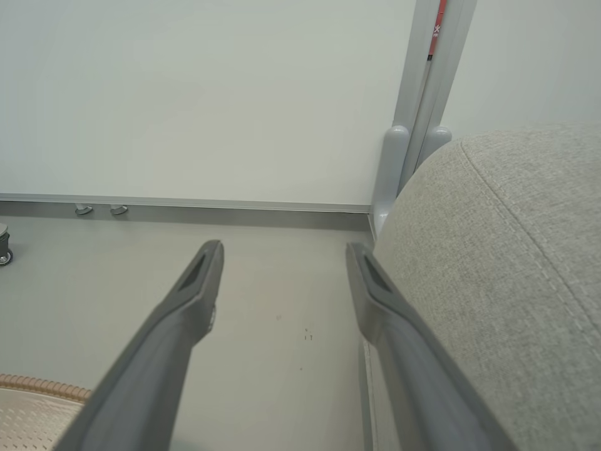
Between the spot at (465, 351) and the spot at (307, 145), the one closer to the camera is the spot at (465, 351).
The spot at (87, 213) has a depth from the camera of sixty-nine centimetres.
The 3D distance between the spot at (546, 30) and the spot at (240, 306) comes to sixty centimetres.
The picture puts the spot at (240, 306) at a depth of fifty centimetres.
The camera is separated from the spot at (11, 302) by forty-eight centimetres.
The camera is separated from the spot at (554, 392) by eleven centimetres.
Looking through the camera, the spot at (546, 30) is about forty-three centimetres away.
